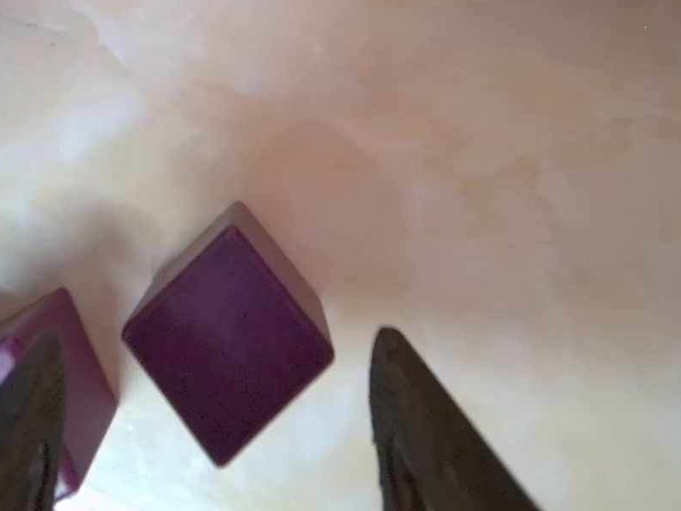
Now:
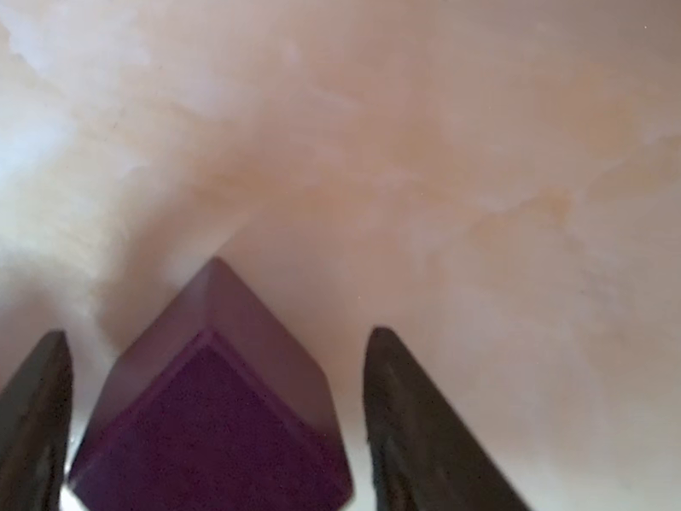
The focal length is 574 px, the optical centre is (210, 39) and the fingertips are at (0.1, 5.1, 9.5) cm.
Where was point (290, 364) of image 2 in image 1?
[293, 277]
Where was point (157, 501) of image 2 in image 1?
[187, 351]
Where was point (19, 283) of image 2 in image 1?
[100, 225]
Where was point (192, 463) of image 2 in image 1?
[215, 323]
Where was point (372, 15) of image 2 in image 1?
[379, 19]
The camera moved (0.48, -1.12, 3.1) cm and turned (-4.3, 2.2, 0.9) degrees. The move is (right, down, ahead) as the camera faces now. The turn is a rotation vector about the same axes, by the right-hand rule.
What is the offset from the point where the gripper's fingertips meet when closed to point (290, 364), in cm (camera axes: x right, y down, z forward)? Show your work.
In image 1: (293, 277)
Lens distortion: small
With the camera's turn undone = (293, 277) rotated by (4.3, -2.2, -0.9) degrees = (272, 226)
Shift in y = 226 - 364 = -138 px
Pixels from centre = 226 - 39 = 187 px
Depth = (focal length · move down - pixels from centre · move ahead) / shift = (574 · (-1.12) - 187 · 3.1) / (-138) = (-642.88 - 579.7) / (-138) = -1222.58 / (-138) = 8.9 cm
Right of the camera ≈ 1.2 cm
Down from the camera ≈ 4.7 cm
From the fingertips = (right, down, depth) - fingertips = (1.2, 4.7, 8.9) - (0.1, 5.1, 9.5) = (1.1, -0.4, -0.6) cm
Would the fingertips close on that exact spot? yes
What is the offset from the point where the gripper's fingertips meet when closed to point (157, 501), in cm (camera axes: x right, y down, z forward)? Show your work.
In image 1: (187, 351)
Lens distortion: small
With the camera's turn undone = (187, 351) rotated by (4.3, -2.2, -0.9) degrees = (171, 298)
Shift in y = 298 - 501 = -203 px
Pixels from centre = 298 - 39 = 259 px
Depth = (focal length · move down - pixels from centre · move ahead) / shift = (574 · (-1.12) - 259 · 3.1) / (-203) = (-642.88 - 802.9) / (-203) = -1445.78 / (-203) = 7.1 cm
Right of the camera ≈ -0.7 cm
Down from the camera ≈ 5.4 cm
From the fingertips = (right, down, depth) - fingertips = (-0.7, 5.4, 7.1) - (0.1, 5.1, 9.5) = (-0.8, 0.3, -2.4) cm
Would the fingertips close on that exact spot? yes
